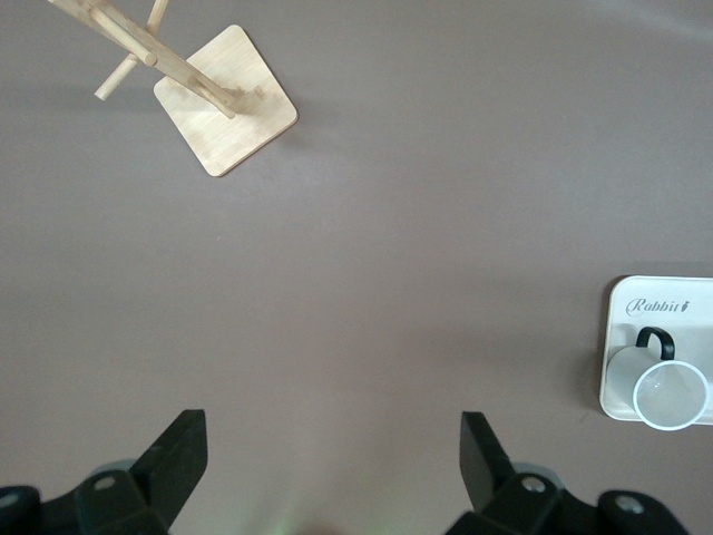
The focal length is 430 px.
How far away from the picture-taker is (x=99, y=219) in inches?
26.37

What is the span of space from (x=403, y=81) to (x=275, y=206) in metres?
0.259

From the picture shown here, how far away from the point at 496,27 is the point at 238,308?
0.554m

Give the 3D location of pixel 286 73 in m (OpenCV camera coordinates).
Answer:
(-0.106, -0.289, 0.623)

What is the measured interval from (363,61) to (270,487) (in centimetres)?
68.1

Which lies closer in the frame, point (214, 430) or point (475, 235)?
point (475, 235)

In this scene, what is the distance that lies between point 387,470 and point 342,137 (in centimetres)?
52.5

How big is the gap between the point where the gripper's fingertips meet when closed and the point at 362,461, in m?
0.582

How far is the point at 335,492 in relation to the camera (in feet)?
2.305

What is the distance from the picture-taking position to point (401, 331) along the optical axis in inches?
26.03

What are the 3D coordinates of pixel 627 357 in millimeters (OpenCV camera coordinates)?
(382, 121, 610)

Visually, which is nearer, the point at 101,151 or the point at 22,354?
the point at 101,151

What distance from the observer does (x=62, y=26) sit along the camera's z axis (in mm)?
636

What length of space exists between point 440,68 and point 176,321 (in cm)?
55.2

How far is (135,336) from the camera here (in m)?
0.690

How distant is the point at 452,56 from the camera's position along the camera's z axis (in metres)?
0.606

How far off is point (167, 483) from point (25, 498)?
0.033 metres

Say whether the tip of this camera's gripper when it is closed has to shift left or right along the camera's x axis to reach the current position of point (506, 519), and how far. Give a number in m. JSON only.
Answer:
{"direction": "right", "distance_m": 0.042}

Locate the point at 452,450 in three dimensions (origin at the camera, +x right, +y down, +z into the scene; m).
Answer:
(0.147, 0.283, 0.681)

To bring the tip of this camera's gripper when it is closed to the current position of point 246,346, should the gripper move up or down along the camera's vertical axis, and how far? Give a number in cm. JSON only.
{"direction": "down", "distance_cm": 5.4}

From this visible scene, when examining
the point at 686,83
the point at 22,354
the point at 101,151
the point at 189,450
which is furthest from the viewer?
the point at 22,354

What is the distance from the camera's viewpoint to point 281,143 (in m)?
0.637

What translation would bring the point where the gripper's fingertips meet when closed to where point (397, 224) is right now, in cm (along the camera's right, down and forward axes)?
(6.5, -13.3, 47.7)

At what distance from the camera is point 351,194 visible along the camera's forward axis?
0.640 meters

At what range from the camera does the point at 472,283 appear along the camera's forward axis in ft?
2.116

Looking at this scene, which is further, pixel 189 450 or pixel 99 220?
pixel 99 220

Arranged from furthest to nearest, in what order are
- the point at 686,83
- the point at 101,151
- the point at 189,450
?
1. the point at 101,151
2. the point at 686,83
3. the point at 189,450
